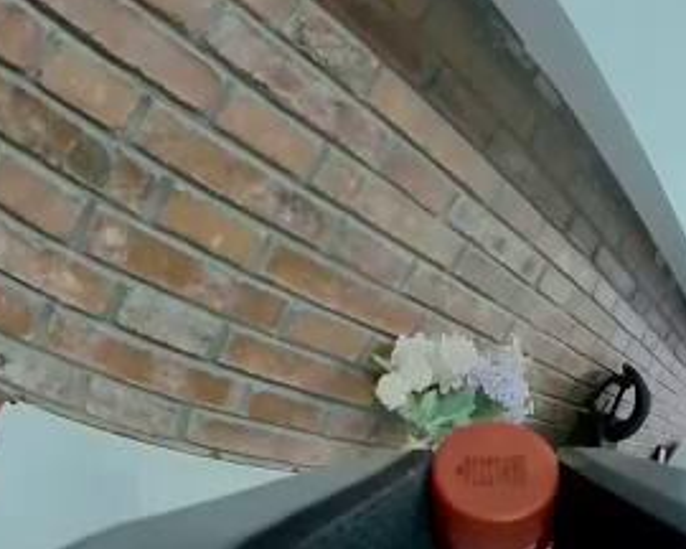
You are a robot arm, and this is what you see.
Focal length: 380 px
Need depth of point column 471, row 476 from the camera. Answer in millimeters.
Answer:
It's roughly 82 mm from the lens.
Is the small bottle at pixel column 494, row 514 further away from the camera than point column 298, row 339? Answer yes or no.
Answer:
no
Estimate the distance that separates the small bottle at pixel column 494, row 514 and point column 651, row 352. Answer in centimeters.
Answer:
About 119.9 cm apart.
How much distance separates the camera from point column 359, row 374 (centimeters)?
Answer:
It's 55.0 cm away.
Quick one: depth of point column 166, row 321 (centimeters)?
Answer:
I'd estimate 44.5 cm.
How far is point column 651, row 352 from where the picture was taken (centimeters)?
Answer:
87.7 cm from the camera.
